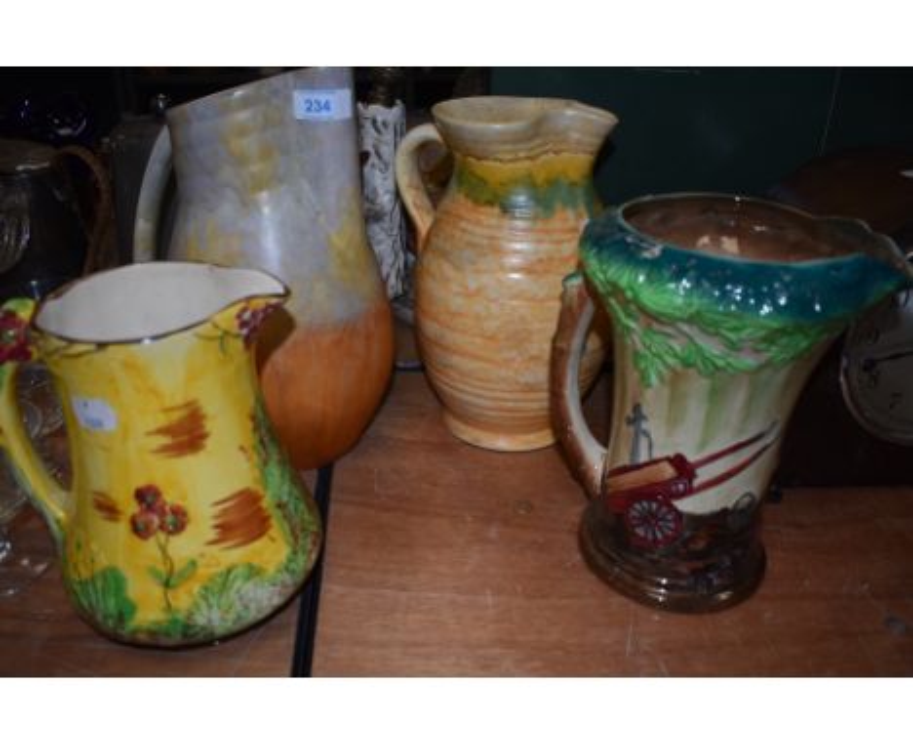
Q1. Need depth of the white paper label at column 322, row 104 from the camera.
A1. 0.714 metres

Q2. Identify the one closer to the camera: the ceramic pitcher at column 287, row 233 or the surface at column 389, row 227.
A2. the ceramic pitcher at column 287, row 233

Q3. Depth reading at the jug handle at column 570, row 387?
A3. 0.724 metres

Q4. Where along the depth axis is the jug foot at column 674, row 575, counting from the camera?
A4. 0.705 metres

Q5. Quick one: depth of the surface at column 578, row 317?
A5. 0.702 metres

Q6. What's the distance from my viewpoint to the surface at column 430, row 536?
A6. 0.759 metres

